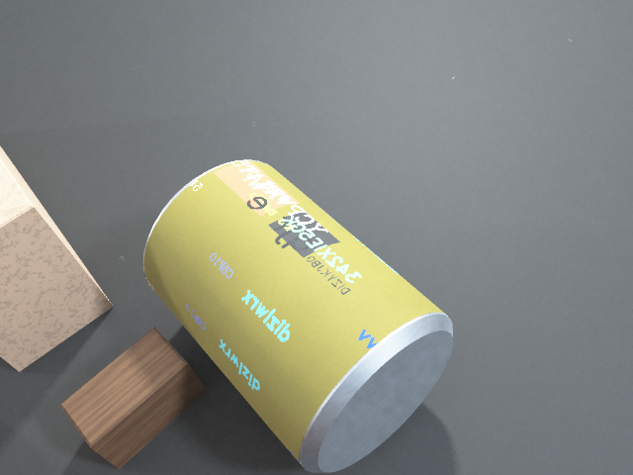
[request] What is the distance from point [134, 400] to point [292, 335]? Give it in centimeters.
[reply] 8.0 centimeters
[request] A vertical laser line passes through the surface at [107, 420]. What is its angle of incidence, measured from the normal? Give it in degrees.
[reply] 1°
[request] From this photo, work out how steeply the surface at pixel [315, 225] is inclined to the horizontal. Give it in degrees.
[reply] 35°
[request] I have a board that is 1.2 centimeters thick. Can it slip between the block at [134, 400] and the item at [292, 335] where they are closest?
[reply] no
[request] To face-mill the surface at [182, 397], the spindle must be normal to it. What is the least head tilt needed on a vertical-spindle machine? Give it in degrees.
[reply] 90°
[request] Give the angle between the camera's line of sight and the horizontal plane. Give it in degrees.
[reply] 54°
